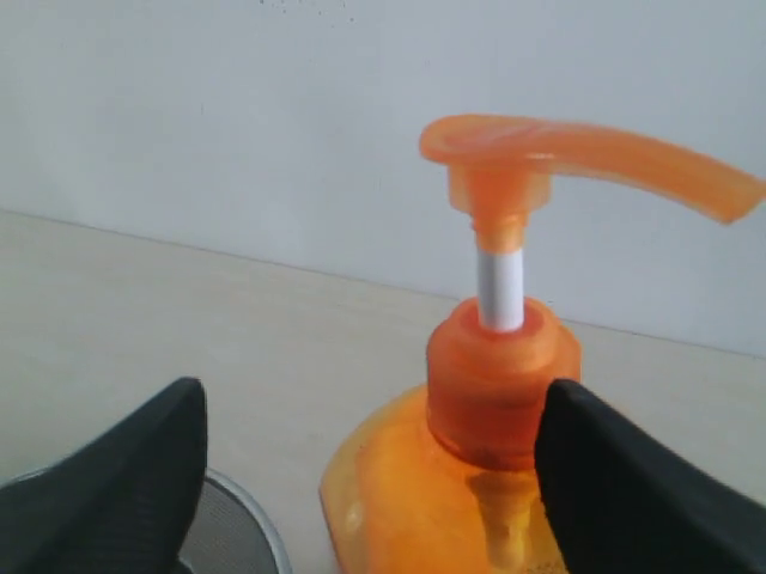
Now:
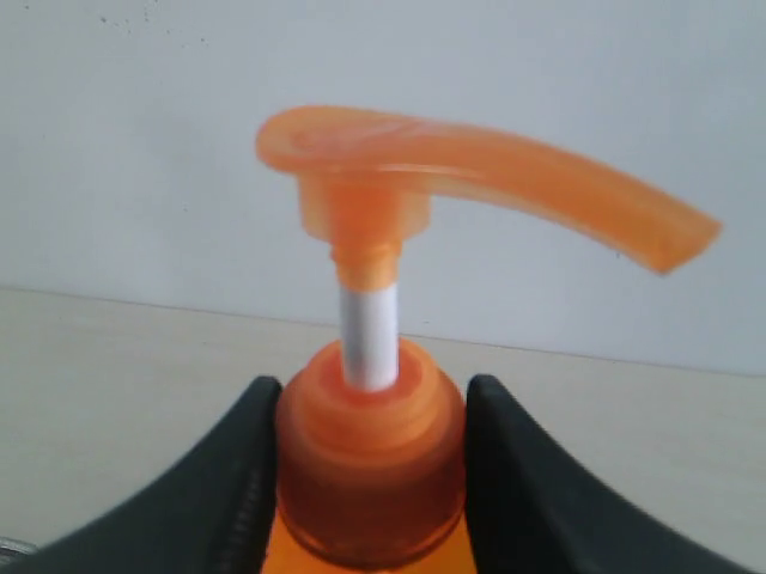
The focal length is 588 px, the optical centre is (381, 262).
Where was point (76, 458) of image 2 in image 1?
[219, 401]
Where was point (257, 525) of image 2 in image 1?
on the gripper
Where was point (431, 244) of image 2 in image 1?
[552, 228]
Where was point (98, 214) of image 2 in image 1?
[239, 183]
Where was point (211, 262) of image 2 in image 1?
[336, 233]
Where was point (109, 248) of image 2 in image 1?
[246, 214]
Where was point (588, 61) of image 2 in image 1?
[742, 48]
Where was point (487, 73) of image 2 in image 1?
[630, 58]
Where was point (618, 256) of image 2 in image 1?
[756, 251]
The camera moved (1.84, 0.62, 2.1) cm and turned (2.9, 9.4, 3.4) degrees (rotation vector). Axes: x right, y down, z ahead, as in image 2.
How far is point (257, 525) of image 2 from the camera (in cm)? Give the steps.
In image 1: it moves with the camera, so can't triangulate
Depth by eye ≈ 9.0 cm
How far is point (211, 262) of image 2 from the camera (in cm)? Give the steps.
In image 1: (336, 233)
Lens distortion: small
Corrected for the turn = (336, 233) rotated by (-2.9, -9.4, -3.4) degrees = (236, 268)
Parallax in x = 236 - 211 = 25 px
Pixels from centre = 236 - 381 = -145 px
Depth = (focal length * move right - pixels from centre * move ahead) / parallax = (588 * 1.84 - (-145) * 2.1) / 25 = (1081.92 - (-304.5)) / 25 = 1386.42 / 25 = 55.5 cm
